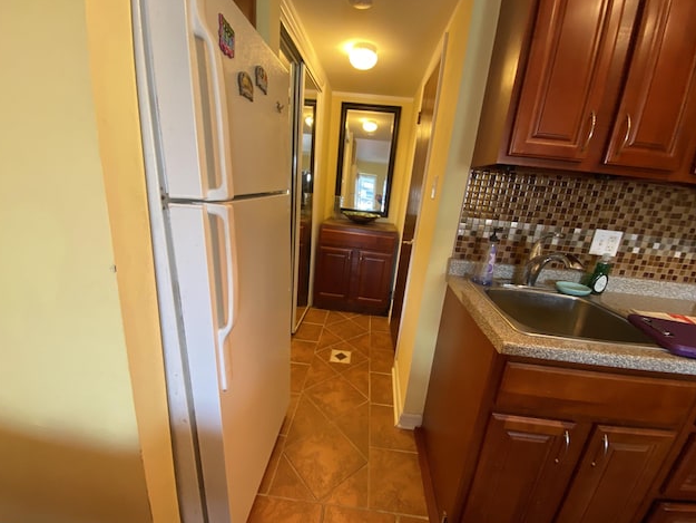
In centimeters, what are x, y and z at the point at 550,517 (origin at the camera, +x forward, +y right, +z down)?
(101, 72, 91)

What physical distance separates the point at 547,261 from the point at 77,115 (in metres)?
1.60

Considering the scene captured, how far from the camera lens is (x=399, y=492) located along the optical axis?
135 centimetres

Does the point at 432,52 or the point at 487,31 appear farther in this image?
the point at 432,52

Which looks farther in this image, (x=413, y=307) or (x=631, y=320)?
(x=413, y=307)

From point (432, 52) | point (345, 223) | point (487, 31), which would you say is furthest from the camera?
point (345, 223)

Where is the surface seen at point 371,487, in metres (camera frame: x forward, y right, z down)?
(1.36, 0.11, 1.08)

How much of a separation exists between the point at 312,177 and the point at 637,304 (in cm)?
238

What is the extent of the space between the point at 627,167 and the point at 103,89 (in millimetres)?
1539

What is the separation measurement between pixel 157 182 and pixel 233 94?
31 centimetres

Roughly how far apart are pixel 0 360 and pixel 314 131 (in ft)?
8.24

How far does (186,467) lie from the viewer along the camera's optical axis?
3.05 ft

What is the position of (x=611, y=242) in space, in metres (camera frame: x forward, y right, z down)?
(1.36, 1.25, -0.09)

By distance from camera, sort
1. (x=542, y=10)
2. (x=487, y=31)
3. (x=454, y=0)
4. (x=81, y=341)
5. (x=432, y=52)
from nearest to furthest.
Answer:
(x=81, y=341) → (x=542, y=10) → (x=487, y=31) → (x=454, y=0) → (x=432, y=52)

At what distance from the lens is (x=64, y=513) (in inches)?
32.4

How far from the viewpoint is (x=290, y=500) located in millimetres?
1283

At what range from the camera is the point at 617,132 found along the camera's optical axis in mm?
984

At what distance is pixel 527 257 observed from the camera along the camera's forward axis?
1397 millimetres

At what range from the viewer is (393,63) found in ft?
7.51

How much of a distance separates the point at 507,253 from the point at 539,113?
640 millimetres

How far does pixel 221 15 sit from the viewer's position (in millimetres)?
711

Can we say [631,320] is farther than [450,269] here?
No

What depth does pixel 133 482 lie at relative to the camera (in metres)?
0.77
